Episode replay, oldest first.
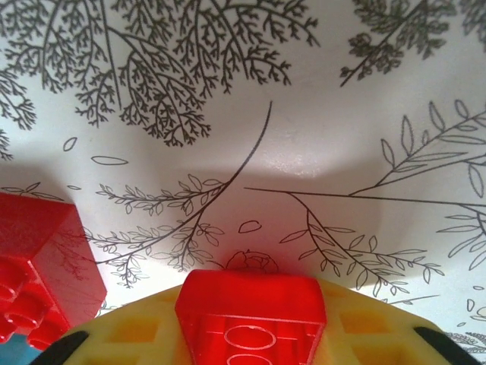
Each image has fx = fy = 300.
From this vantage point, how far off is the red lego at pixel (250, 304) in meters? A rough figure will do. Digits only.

0.07

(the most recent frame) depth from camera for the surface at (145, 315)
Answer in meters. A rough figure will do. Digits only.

0.07

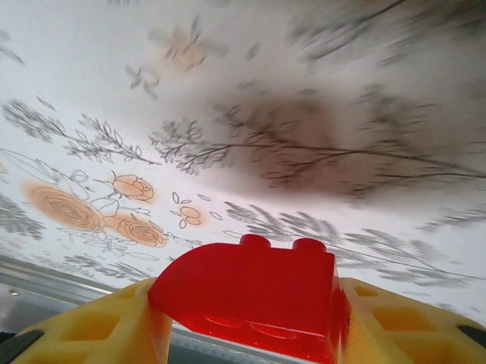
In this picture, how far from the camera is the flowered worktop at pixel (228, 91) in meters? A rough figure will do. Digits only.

0.08

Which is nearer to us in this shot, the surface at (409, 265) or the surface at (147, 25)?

surface at (147, 25)

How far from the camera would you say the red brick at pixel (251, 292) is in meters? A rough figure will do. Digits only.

0.07

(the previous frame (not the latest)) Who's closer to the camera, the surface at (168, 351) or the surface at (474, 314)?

surface at (168, 351)

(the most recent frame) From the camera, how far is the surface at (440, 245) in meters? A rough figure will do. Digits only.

0.11

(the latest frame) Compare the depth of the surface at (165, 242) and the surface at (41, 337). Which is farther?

surface at (165, 242)

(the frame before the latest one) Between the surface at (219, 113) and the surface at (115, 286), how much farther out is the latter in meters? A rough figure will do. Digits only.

0.05

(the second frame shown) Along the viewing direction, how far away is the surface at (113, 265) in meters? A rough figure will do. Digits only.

0.20

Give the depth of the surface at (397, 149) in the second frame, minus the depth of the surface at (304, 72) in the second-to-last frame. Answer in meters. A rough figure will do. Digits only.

0.03

